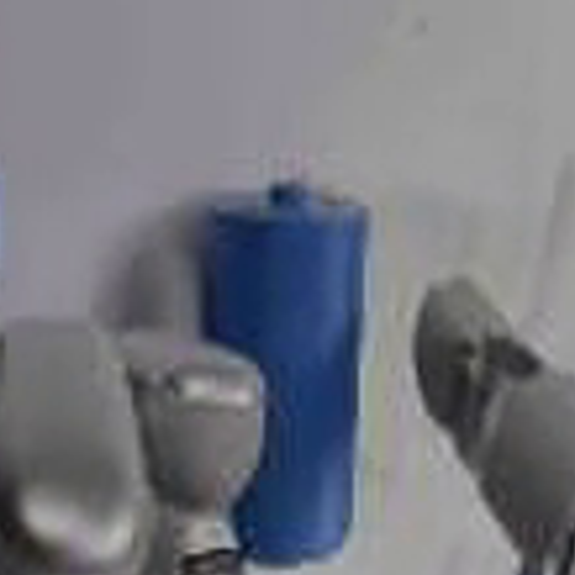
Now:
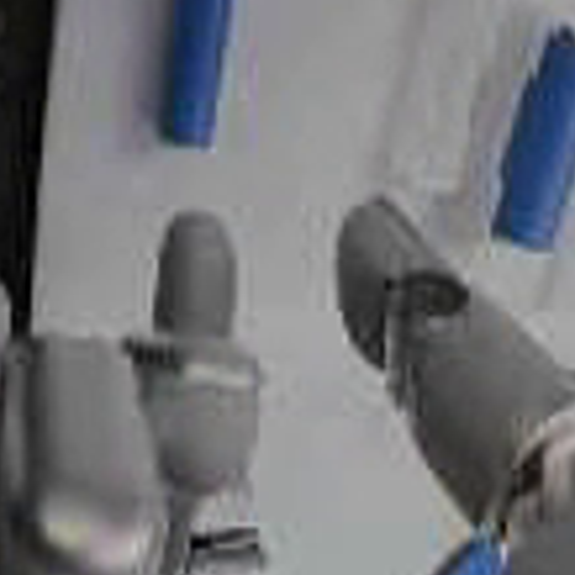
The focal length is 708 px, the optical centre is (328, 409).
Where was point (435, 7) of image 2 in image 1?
hidden
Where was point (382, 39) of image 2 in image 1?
hidden
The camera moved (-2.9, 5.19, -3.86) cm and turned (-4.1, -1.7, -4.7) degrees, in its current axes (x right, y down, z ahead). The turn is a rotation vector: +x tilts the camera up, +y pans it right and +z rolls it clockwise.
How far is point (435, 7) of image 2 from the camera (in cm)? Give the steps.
In image 1: hidden, so can't triangulate
Depth ≈ 20.2 cm
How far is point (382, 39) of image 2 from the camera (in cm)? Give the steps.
In image 1: hidden, so can't triangulate
Depth ≈ 19.7 cm
